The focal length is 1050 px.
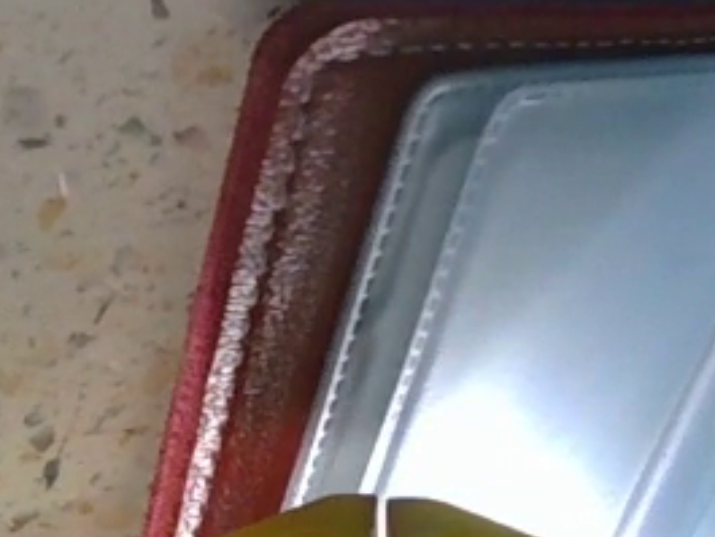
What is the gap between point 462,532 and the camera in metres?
0.08

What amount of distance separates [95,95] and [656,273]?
7.1cm

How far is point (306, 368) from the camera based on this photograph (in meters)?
0.09

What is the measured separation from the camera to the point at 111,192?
0.07 meters

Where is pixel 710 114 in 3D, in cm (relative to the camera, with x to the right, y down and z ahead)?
(3.6, -1.6, 10.6)

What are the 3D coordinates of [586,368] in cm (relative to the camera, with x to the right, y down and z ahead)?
(2.6, 1.1, 11.9)

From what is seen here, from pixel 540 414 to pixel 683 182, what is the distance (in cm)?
3.0

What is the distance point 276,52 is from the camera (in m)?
0.07

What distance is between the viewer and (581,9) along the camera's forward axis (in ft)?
0.30

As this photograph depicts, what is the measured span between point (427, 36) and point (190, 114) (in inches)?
0.74

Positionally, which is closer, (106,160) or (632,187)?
(106,160)

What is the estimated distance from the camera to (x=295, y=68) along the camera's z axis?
0.236 feet

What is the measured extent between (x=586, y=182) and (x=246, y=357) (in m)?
0.04

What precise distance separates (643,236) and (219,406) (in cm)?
5.0

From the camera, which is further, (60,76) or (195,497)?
(195,497)

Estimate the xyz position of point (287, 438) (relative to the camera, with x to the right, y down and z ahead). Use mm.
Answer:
(-6, 15, 94)

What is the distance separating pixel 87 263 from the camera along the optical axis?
0.08 metres

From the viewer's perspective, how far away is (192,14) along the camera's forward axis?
0.07m

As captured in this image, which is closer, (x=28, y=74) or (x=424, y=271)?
(x=28, y=74)

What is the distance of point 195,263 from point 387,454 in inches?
1.20

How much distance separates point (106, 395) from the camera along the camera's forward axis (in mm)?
87
